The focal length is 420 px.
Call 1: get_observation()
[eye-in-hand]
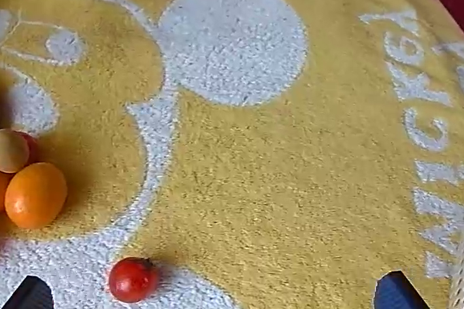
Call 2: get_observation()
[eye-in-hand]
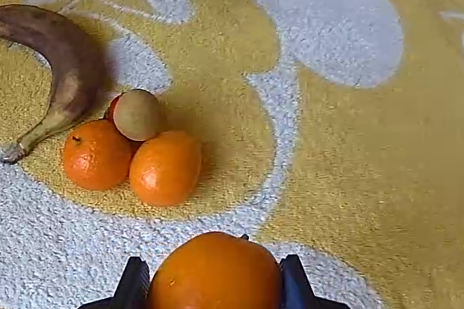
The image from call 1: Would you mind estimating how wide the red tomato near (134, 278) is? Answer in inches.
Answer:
1.2 in
